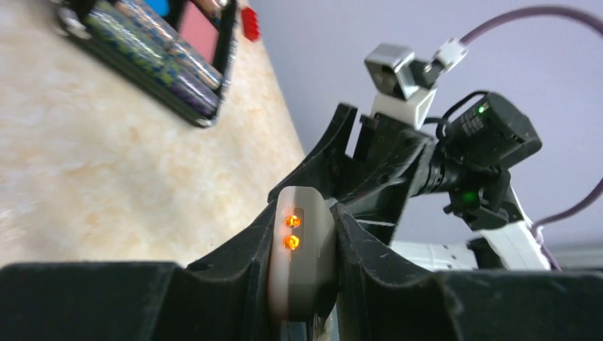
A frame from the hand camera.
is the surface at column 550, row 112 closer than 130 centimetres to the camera yes
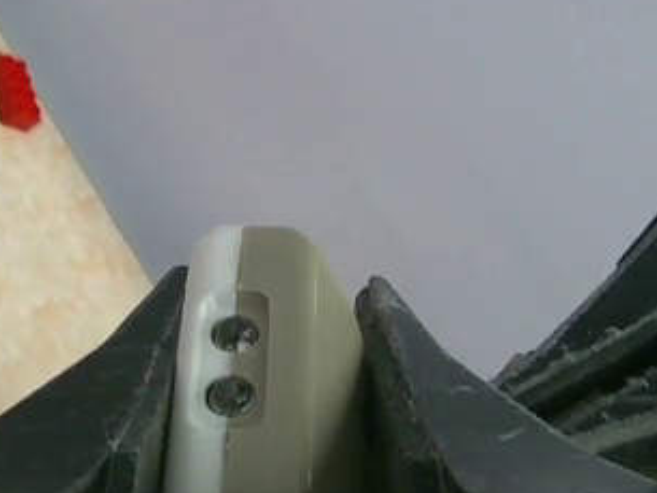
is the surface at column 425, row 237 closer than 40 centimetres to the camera no
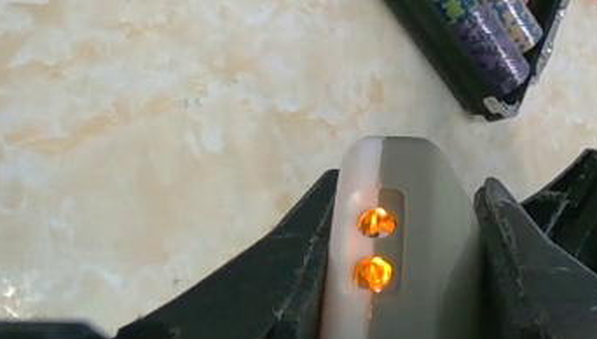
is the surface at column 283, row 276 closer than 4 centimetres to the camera no
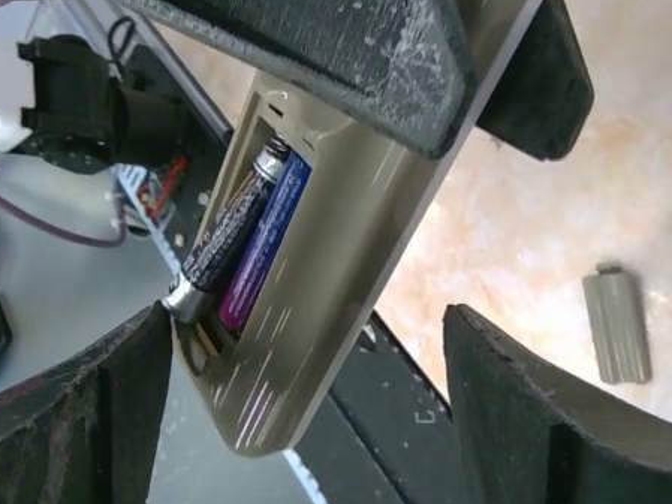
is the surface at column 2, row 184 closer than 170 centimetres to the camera yes
